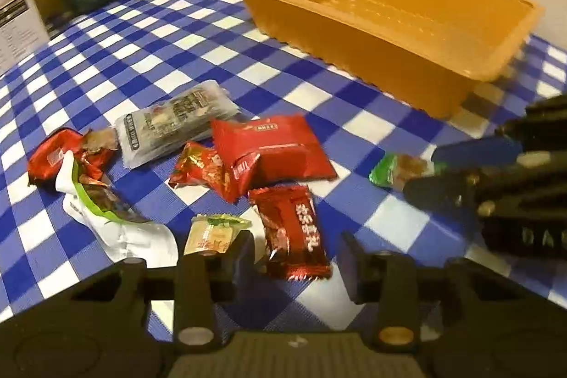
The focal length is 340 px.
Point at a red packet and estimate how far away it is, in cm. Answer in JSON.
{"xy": [296, 254], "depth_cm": 15.9}
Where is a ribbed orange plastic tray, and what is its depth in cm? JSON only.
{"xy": [421, 31], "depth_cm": 34.1}
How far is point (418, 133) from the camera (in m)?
0.23
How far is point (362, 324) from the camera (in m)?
0.14
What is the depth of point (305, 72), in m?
0.28
